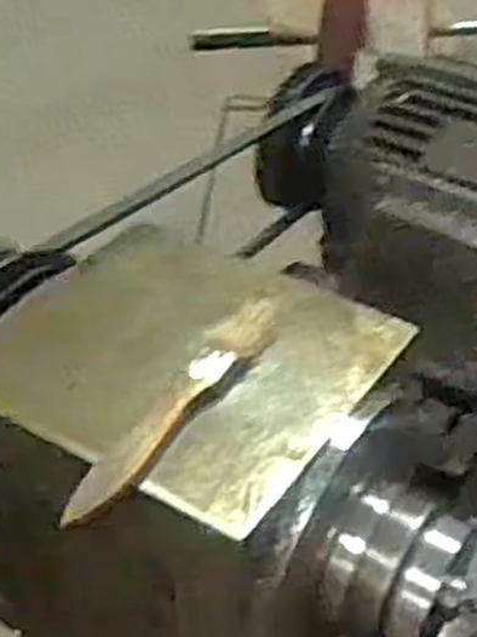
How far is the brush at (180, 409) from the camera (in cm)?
41.1
